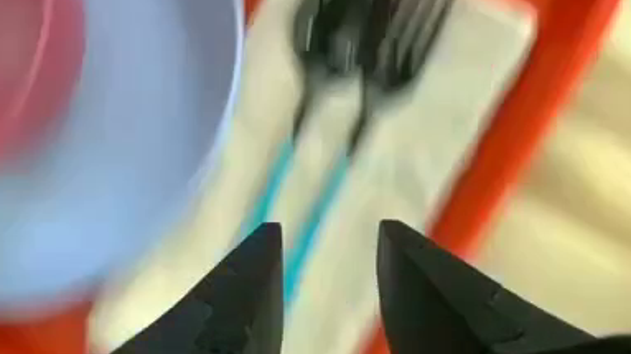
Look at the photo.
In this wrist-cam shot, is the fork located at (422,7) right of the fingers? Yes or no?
Yes.
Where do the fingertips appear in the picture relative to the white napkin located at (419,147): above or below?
Below.
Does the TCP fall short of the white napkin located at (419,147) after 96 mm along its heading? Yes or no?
Yes.
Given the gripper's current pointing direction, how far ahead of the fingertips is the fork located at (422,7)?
Approximately 15.6 cm.
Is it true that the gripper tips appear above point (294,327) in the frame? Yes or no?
Yes.
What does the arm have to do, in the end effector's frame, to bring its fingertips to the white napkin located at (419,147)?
5.7 cm right, 2.8 cm down, 13.5 cm forward.
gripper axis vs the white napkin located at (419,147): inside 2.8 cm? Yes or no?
No.
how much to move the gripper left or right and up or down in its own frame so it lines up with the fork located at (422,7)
5.8 cm right, 3.2 cm up.
